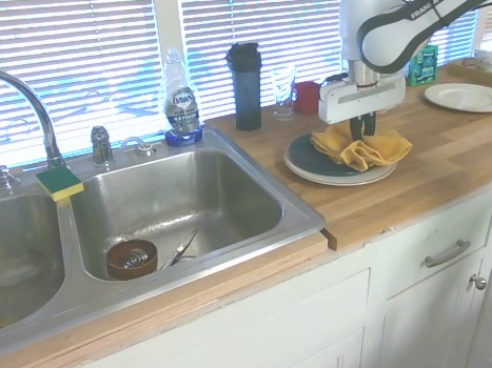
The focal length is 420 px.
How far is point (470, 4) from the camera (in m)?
0.607
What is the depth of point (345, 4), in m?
0.785
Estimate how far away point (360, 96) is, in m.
0.866
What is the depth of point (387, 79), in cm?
86.2
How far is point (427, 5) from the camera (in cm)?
63.2
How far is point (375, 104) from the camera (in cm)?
88.8
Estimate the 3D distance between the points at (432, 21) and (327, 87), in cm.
25.5
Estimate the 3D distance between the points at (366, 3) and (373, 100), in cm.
20.8
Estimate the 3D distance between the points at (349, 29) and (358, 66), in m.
0.074
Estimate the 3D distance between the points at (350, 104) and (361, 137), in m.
0.093
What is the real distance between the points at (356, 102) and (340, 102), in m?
0.039
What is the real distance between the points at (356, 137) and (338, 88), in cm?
14.4
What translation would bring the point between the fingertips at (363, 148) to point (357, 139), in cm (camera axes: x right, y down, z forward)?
-1.8, -2.1, -1.7
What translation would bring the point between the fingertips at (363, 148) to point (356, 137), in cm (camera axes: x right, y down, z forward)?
-2.0, -2.6, -1.7
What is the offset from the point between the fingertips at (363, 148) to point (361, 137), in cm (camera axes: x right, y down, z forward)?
-1.1, -2.6, -2.9
